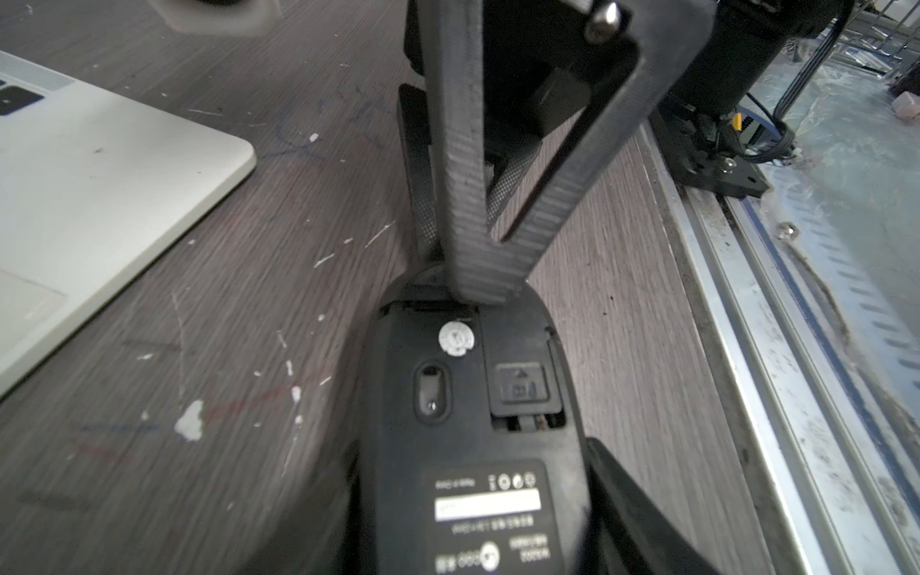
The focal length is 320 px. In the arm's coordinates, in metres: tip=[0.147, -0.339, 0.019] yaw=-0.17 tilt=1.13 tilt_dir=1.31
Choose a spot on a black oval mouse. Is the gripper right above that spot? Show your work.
Black oval mouse: pixel (463, 398)
Where the gripper would land: (469, 457)
Gap right in the picture ≈ -0.006 m
Gap up in the picture ≈ 0.007 m
Picture right, in the arm's axes = (cos(yaw), sin(yaw)) = (cos(-0.17), sin(-0.17)) = (0.986, -0.169)
Picture up, in the arm's axes = (-sin(yaw), cos(yaw)) = (0.169, 0.986)
Move = gap right × picture right + gap up × picture up = -0.006 × (0.986, -0.169) + 0.007 × (0.169, 0.986) = (-0.005, 0.008) m
New position = tip + move = (0.147, -0.339) + (-0.005, 0.008) = (0.142, -0.331) m
Length of the move = √((-0.005)² + 0.008²) = 0.009 m
Lined up (within 0.02 m)? 0.009 < 0.02, so yes
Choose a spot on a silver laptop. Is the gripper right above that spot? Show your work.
Silver laptop: pixel (99, 173)
Where the gripper would land: (469, 457)
Gap right in the picture ≈ -0.151 m
Gap up in the picture ≈ 0.091 m
Picture right, in the arm's axes = (cos(yaw), sin(yaw)) = (cos(-0.17), sin(-0.17)) = (0.986, -0.169)
Picture up, in the arm's axes = (-sin(yaw), cos(yaw)) = (0.169, 0.986)
Move = gap right × picture right + gap up × picture up = -0.151 × (0.986, -0.169) + 0.091 × (0.169, 0.986) = (-0.134, 0.115) m
New position = tip + move = (0.147, -0.339) + (-0.134, 0.115) = (0.013, -0.224) m
Length of the move = √((-0.134)² + 0.115²) = 0.177 m
Lined up (within 0.02 m)? 0.177 ≥ 0.02, so no
